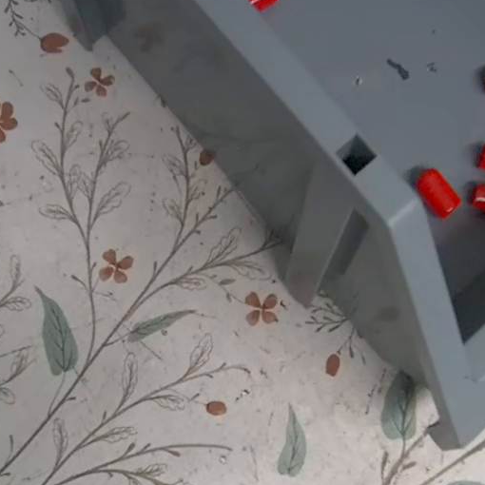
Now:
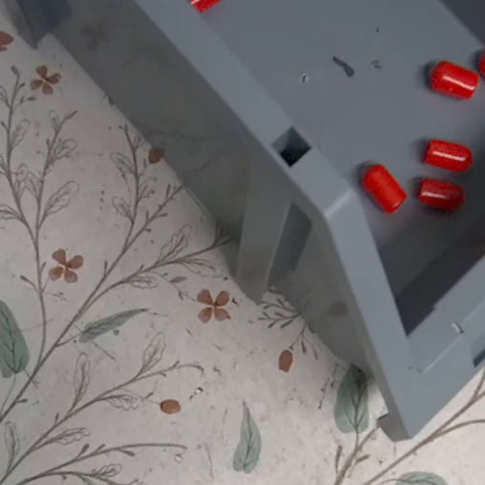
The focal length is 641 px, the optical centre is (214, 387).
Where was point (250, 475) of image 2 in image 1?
[295, 478]
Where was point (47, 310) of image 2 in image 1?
[96, 309]
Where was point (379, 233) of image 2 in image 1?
[438, 239]
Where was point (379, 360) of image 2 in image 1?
[435, 368]
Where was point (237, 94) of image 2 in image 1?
[302, 101]
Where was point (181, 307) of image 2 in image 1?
[228, 309]
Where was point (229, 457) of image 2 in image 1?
[274, 460]
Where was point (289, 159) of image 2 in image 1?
[353, 166]
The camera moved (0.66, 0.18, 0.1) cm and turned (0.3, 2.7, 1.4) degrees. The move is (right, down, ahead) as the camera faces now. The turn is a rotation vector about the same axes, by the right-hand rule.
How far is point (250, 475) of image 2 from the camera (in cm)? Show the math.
Same point in image 1: (295, 478)
Lens distortion: small, but non-square pixels can throw off triangulation
Depth by eye ≈ 25.4 cm
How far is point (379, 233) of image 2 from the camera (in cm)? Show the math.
Same point in image 1: (438, 239)
Lens distortion: small, but non-square pixels can throw off triangulation
Depth by eye ≈ 26.1 cm
